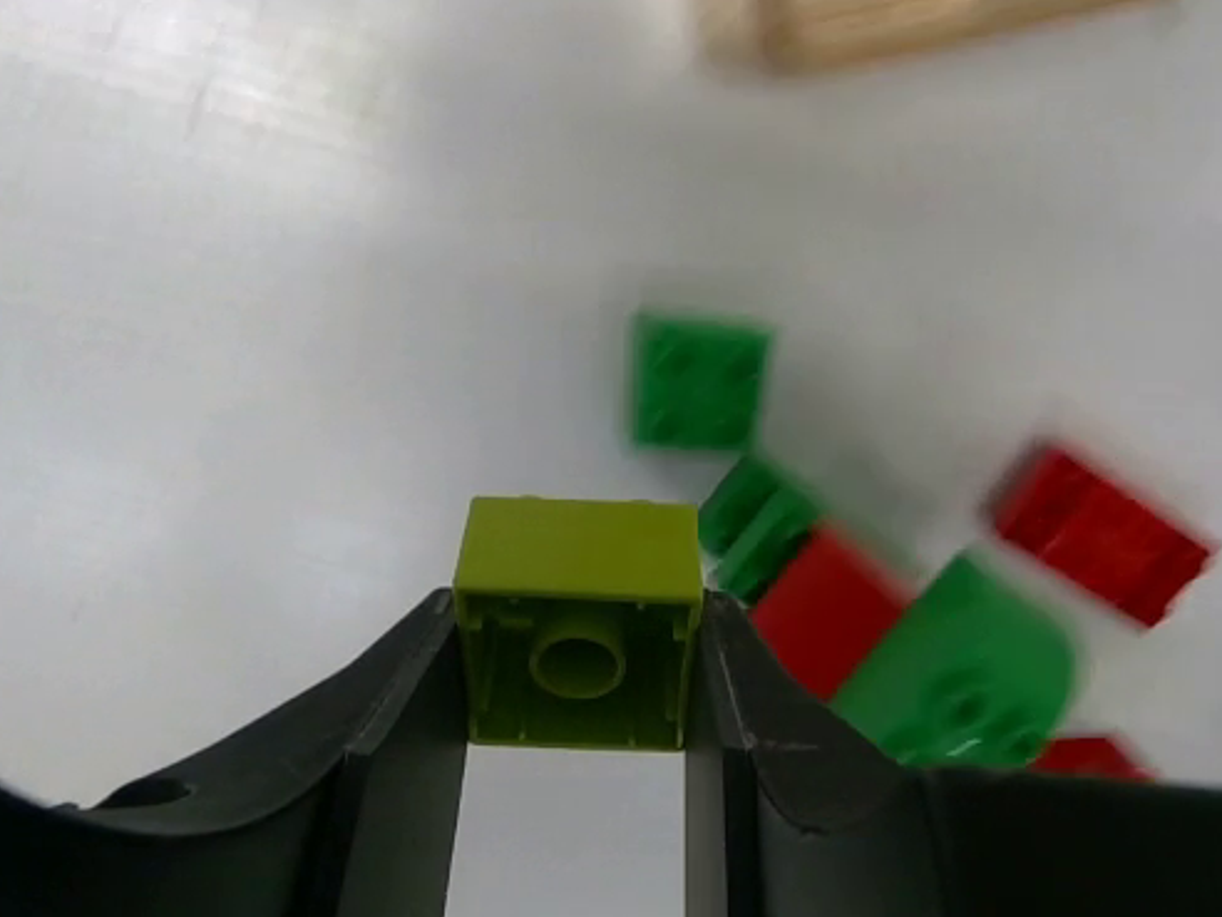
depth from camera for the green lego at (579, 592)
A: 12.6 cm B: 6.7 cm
A
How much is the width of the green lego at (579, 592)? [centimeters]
3.2 cm
